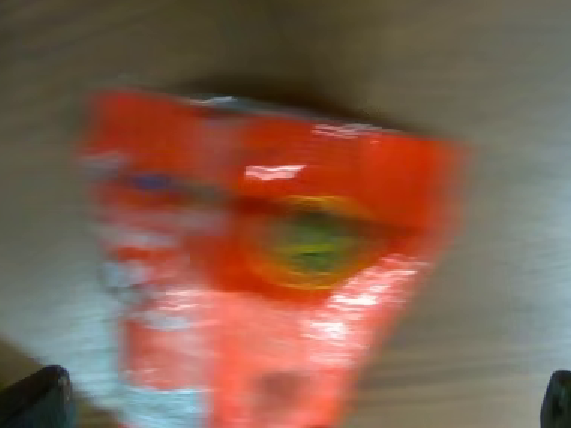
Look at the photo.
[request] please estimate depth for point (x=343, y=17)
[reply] That's 13 cm.
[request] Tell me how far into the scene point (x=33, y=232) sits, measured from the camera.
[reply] Maybe 20 cm.
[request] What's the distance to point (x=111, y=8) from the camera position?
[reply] Maybe 15 cm.
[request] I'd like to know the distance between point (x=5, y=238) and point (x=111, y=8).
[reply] roughly 11 cm
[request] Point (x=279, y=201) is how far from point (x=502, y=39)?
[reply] Estimated: 7 cm.
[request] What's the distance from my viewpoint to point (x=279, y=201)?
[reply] I'd estimate 14 cm.
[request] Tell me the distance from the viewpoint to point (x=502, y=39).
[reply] 13 cm.
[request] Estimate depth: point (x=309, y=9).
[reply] 13 cm.
